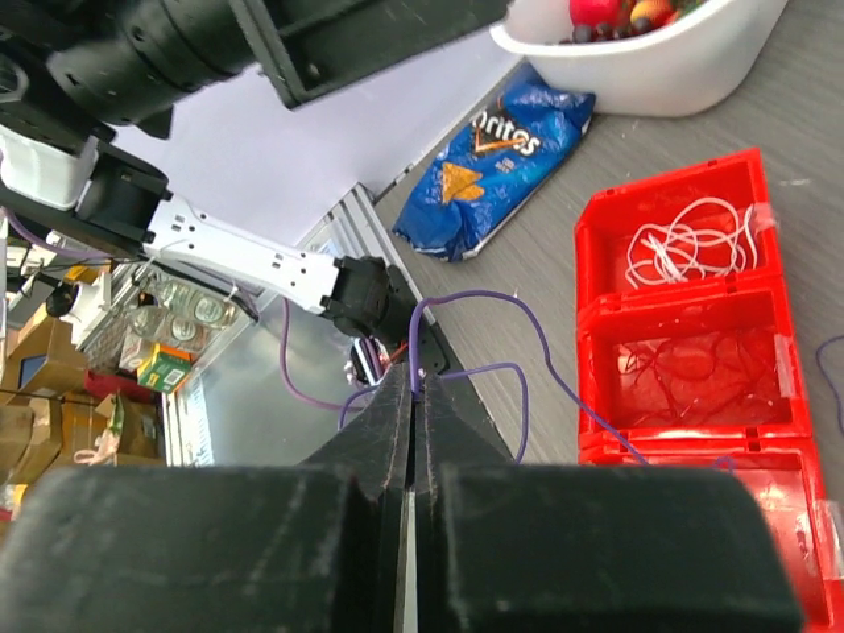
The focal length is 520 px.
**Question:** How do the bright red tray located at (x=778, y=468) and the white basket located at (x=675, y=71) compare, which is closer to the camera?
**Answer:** bright red tray

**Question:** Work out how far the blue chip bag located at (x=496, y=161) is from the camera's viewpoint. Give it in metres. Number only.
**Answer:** 0.678

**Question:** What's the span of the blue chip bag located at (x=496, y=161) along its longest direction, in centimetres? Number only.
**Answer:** 26.1

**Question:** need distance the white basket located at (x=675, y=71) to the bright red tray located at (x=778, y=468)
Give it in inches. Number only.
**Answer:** 14.4

